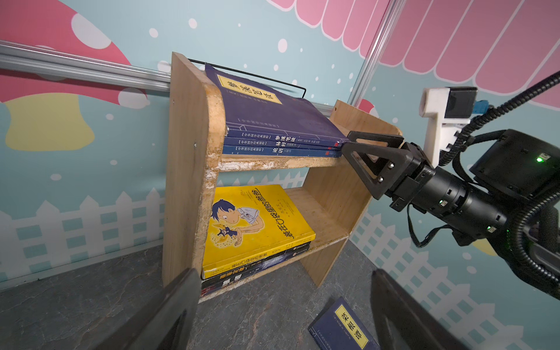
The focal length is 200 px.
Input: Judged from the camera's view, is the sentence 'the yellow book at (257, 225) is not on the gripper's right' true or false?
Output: True.
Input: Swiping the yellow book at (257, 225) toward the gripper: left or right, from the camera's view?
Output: Right.
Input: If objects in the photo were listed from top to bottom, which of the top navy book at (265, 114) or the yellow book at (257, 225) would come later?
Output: The yellow book.
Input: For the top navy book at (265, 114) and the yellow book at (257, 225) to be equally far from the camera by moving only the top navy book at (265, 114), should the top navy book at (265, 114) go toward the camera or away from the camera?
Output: Away from the camera.
